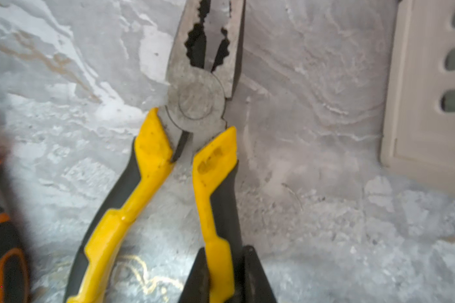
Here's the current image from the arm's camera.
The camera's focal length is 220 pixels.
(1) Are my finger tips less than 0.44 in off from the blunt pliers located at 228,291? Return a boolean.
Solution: false
